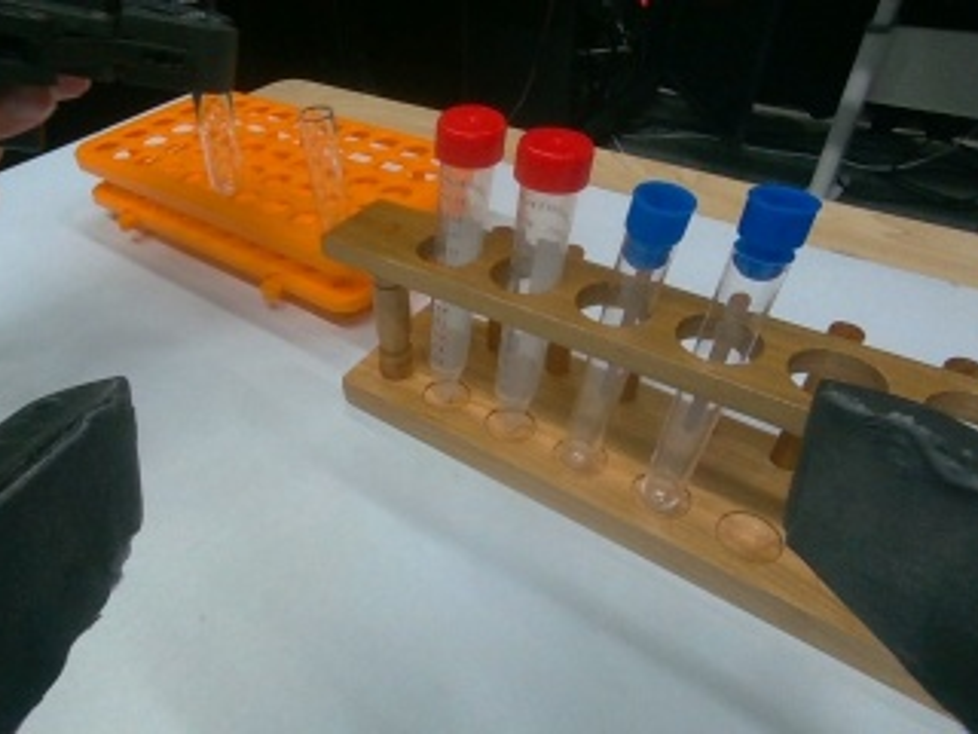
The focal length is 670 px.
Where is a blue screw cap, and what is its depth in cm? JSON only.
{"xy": [661, 206], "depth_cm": 16.9}
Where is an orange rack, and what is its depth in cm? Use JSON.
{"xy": [252, 230], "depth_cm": 33.6}
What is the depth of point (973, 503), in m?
0.064
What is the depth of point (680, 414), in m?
0.201
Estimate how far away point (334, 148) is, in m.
0.290
